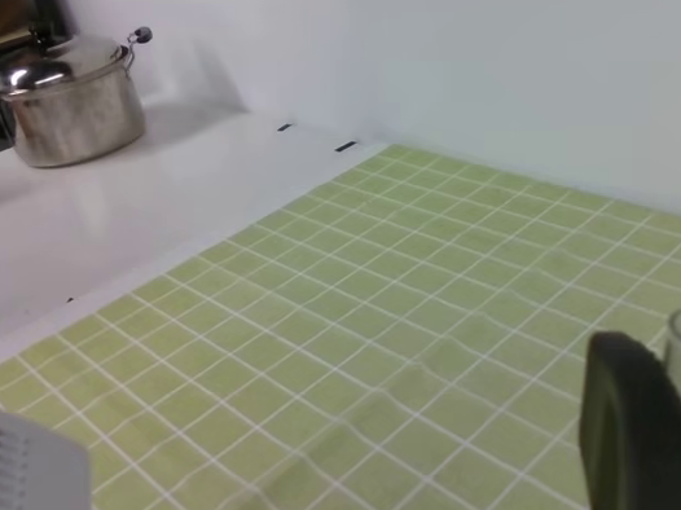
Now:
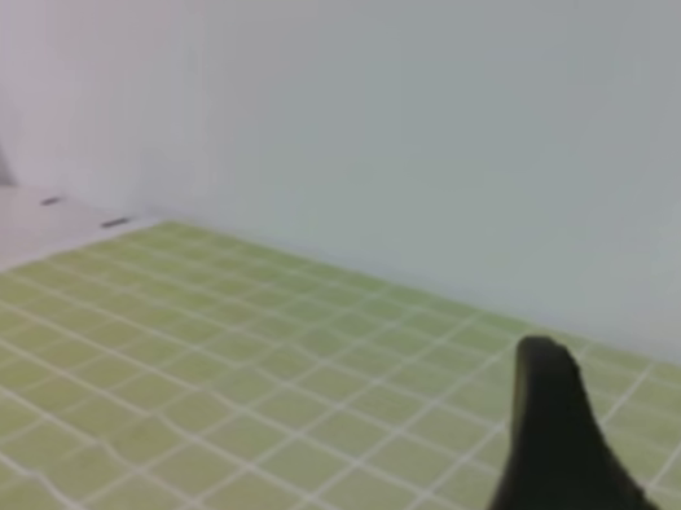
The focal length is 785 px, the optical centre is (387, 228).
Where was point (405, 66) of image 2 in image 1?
[624, 8]
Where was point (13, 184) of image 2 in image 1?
[246, 111]
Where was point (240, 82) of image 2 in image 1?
[457, 23]
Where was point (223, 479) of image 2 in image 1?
[522, 393]
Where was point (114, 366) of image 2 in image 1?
[405, 296]
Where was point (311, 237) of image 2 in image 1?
[532, 157]
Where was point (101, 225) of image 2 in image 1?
[336, 150]
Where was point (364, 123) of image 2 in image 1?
[582, 59]
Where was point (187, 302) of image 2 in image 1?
[440, 230]
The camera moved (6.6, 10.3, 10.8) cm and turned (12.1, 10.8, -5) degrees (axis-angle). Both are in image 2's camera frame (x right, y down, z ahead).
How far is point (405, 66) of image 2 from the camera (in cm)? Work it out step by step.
Match in image 1: (624, 8)
Lens distortion: small
With the camera's turn undone = (624, 8) rotated by (-12.1, -10.8, 5) degrees = (474, 198)
Shift in y = 198 - 66 = 132 px
Pixels from centre = 198 - 228 = -30 px
Depth = (focal length * move down - pixels from centre * move ahead) / shift = (785 * 10.3 - (-30) * 10.8) / 132 = (8085.5 - (-324)) / 132 = 8409.5 / 132 = 63.7 cm
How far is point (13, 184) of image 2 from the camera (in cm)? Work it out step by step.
Match in image 1: (246, 111)
Lens distortion: small
With the camera's turn undone = (246, 111) rotated by (-12.1, -10.8, 5) degrees = (92, 257)
Shift in x = 92 - 13 = 79 px
Pixels from centre = 92 - 387 = -295 px
Depth = (focal length * move right - pixels from centre * move ahead) / shift = (785 * 6.6 - (-295) * 10.8) / 79 = (5181 - (-3186)) / 79 = 8367 / 79 = 105.9 cm
